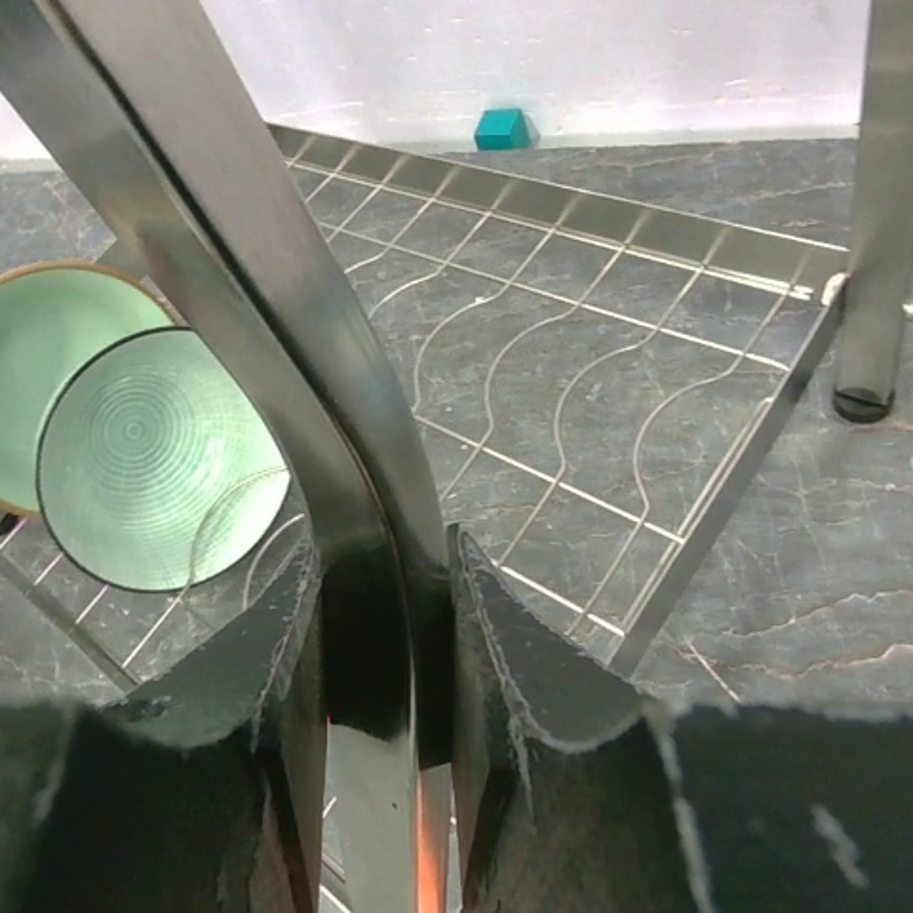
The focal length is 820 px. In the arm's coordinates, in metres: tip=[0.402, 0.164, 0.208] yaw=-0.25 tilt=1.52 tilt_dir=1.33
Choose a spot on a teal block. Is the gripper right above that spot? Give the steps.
Teal block: at (501, 128)
Going straight down, the gripper lands at: (390, 551)
Offset right in the image ≈ 0.010 m
Offset up in the image ≈ 0.401 m
Image right, in the arm's axes = (cos(yaw), sin(yaw)) = (cos(-0.25), sin(-0.25)) = (0.969, -0.247)
Image up, in the arm's axes = (-sin(yaw), cos(yaw)) = (0.247, 0.969)
Move = offset right × image right + offset up × image up = 0.010 × (0.969, -0.247) + 0.401 × (0.247, 0.969) = (0.109, 0.386) m
New position = tip + move = (0.402, 0.164) + (0.109, 0.386) = (0.511, 0.550) m
Distance to move = √(0.109² + 0.386²) = 0.401 m
Lined up (within 0.02 m)? 0.401 ≥ 0.02, so no
